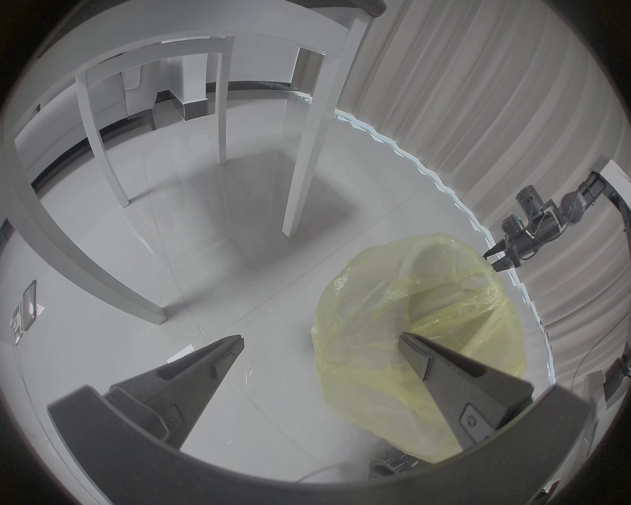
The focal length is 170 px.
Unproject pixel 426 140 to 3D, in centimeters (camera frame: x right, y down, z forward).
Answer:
(80.0, -82.2, 96.0)

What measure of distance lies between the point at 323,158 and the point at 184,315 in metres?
0.725

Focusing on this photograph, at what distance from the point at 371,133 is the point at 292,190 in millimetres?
1333

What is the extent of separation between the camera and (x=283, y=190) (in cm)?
49.6

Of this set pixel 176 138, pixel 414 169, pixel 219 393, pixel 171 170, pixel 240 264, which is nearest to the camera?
pixel 219 393

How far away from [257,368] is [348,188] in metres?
0.598

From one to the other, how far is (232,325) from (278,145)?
701mm

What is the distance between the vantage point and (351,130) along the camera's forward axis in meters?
1.072

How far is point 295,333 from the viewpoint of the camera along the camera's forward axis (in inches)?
12.01

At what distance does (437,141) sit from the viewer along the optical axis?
0.898m

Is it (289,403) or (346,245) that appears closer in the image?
(289,403)

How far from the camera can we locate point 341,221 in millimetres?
494

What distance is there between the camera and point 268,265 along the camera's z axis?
0.361m

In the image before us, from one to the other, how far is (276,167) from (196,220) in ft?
1.088

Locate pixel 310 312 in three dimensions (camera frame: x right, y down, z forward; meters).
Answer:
(-0.013, 0.118, 0.336)

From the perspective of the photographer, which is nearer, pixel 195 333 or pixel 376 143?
pixel 195 333

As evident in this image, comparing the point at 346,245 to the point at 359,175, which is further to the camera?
the point at 359,175

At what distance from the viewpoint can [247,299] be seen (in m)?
0.312

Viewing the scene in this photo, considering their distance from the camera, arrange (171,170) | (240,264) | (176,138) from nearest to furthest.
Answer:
(240,264), (171,170), (176,138)

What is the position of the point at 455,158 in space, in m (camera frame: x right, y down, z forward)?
(0.955, -0.655, 0.877)

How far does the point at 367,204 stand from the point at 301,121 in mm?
774

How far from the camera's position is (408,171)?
0.939 metres

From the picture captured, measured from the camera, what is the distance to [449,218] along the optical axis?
0.784 m
